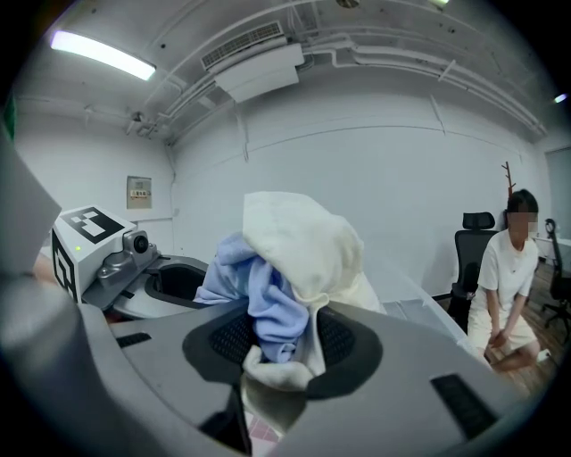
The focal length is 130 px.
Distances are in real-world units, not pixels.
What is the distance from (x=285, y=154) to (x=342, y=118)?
797mm

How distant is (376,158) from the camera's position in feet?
3.786

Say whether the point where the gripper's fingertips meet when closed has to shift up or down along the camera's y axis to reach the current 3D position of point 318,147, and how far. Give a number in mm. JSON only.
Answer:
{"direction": "up", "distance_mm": 980}

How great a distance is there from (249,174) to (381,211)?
1.596 m

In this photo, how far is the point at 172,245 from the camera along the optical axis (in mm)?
2119

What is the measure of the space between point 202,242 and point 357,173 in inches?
92.75

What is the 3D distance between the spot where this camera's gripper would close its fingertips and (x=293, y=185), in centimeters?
148.0

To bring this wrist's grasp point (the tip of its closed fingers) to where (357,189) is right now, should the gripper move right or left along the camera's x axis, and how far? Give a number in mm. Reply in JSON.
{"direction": "right", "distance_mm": 765}

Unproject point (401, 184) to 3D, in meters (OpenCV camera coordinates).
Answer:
(1.227, -0.486, 1.097)

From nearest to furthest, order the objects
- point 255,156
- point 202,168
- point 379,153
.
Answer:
point 379,153 → point 255,156 → point 202,168

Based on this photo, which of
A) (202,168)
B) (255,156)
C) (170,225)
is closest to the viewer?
(255,156)

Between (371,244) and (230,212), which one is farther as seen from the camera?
(230,212)

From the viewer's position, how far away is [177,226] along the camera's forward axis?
85.07 inches

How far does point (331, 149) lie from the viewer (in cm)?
129.5

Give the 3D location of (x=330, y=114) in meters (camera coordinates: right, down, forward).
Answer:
(0.543, -1.360, 1.239)

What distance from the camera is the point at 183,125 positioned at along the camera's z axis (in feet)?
5.691

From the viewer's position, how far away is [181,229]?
2137 millimetres

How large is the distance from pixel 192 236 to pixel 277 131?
6.921 ft

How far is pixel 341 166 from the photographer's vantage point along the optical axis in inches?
50.63

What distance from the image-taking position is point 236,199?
1.721 m

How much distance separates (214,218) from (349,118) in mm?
2202

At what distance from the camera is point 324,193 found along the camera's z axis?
4.507ft

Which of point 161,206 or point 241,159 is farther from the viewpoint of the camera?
point 161,206

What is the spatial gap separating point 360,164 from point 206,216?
7.145 ft

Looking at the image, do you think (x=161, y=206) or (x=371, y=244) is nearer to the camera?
(x=371, y=244)

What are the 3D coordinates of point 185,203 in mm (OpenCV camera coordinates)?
(-1747, -477, 2043)

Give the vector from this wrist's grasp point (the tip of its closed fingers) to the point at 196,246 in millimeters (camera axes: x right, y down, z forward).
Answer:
(-1488, 219, 1955)
